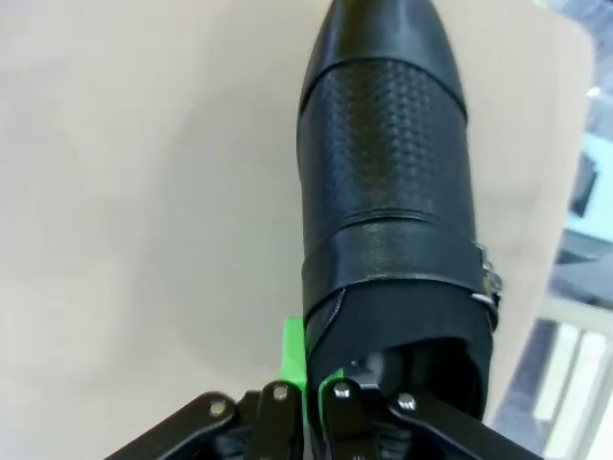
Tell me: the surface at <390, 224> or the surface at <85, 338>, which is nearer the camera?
the surface at <390, 224>
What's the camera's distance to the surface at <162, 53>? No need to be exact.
278 mm
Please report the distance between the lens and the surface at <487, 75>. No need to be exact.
262 mm
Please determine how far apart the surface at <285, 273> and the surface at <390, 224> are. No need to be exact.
159 mm
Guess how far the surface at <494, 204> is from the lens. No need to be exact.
265 mm
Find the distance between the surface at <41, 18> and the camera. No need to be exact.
285 mm
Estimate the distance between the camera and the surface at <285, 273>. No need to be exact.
278 mm
